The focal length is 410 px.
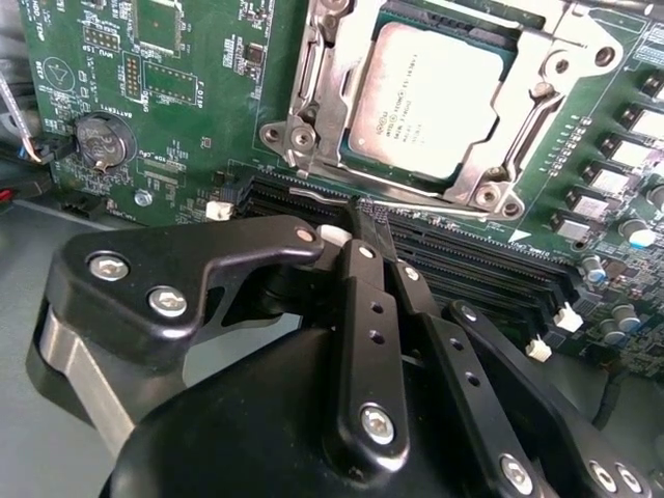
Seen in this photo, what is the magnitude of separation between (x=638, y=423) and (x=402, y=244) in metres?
0.128

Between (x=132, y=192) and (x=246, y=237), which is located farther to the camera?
(x=132, y=192)

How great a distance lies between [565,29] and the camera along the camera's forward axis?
0.117 m

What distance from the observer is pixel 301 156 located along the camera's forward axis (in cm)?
15.2

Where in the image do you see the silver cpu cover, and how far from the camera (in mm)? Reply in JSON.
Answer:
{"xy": [316, 99], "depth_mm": 137}

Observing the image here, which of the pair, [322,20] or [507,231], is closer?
[322,20]

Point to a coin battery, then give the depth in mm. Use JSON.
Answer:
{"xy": [101, 141], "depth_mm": 161}

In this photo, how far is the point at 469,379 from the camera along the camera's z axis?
8.7cm

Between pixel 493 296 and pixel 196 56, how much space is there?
15.0 cm

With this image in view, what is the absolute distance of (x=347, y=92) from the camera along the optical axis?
13.3 cm

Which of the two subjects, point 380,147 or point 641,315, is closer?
point 380,147

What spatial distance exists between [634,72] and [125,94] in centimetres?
17.2

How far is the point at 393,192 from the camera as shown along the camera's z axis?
0.158 m

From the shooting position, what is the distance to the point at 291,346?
81mm

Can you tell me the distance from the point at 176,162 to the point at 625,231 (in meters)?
0.174

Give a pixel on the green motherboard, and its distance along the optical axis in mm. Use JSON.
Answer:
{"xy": [187, 94], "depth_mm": 150}

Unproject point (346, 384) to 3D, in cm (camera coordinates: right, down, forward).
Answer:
(0.3, 2.3, 6.9)

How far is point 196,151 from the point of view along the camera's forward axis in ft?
0.536

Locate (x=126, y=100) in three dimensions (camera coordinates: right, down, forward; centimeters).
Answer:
(-7.8, -5.6, 15.6)

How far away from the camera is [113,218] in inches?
7.51
